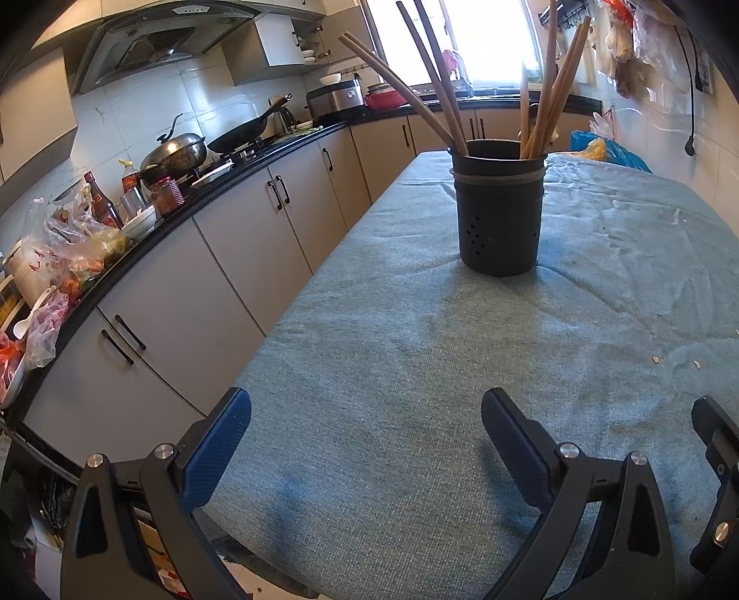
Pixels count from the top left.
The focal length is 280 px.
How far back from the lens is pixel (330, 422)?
6.2 in
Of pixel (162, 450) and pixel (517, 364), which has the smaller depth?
pixel (162, 450)
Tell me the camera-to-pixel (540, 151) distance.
6.0 in
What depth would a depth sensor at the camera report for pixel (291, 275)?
45.5 in
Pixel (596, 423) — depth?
4.3 in
